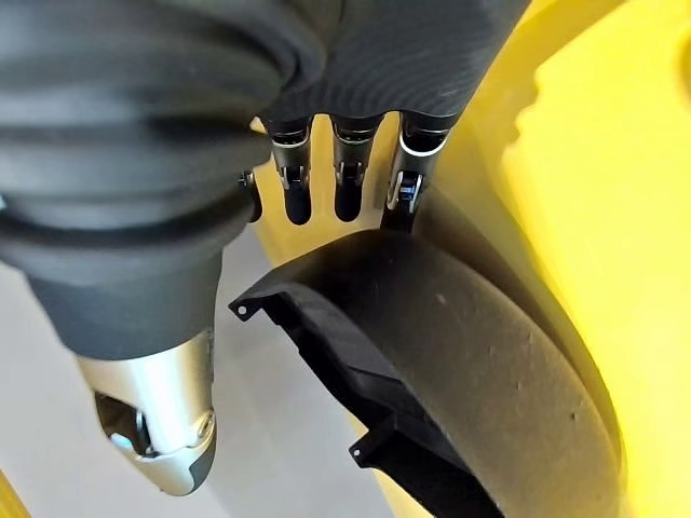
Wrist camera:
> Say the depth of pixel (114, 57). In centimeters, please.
Roughly 3.9 cm
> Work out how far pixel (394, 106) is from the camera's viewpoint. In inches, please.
Roughly 3.5 in
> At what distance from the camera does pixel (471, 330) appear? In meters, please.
Roughly 0.123 m
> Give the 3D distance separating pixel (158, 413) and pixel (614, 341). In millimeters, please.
Roughly 170 mm
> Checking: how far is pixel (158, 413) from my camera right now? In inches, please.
Roughly 3.4 in
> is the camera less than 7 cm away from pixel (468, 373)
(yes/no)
No
